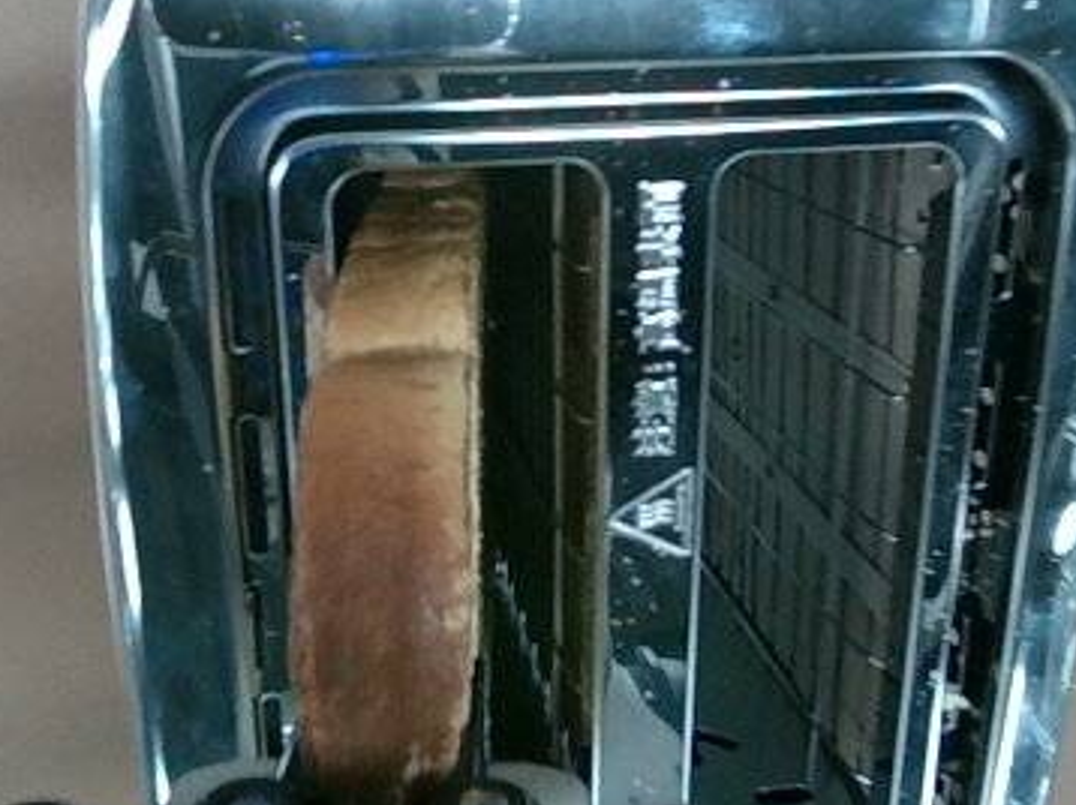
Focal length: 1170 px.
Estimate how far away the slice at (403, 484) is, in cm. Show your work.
Real size ≈ 1.9 cm
Opposite edges: (296, 483), (480, 485)
Apparent size = √((480 − 296)² + (485 − 483)²) = 184 px
Distance from the camera = focal length × real size ÷ apparent size = 1170 × 1.9 ÷ 184 = 12.1 cm
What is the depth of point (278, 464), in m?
0.157
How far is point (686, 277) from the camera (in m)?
0.159
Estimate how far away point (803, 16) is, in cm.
15.0
